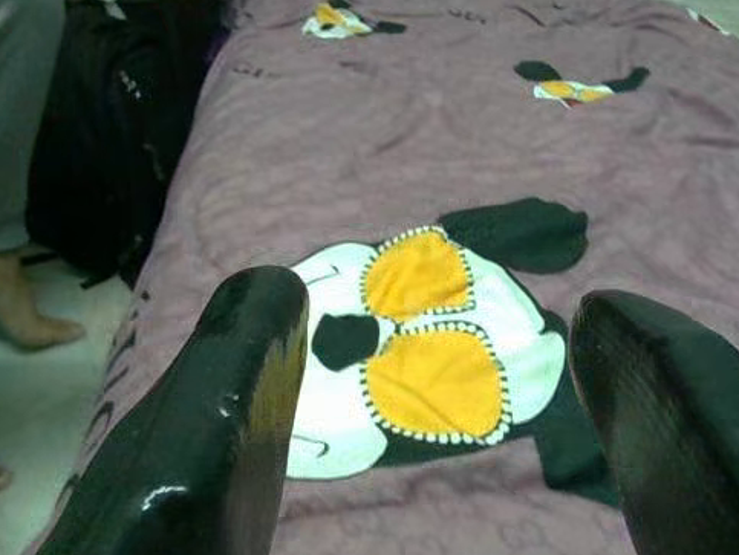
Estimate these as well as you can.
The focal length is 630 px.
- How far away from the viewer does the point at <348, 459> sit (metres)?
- 0.262 metres
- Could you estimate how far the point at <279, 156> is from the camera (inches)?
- 20.4 inches
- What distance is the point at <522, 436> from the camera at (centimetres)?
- 26.4 centimetres
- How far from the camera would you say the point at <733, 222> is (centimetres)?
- 41.4 centimetres
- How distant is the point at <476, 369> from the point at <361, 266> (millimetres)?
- 109 millimetres
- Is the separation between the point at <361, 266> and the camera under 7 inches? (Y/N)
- N
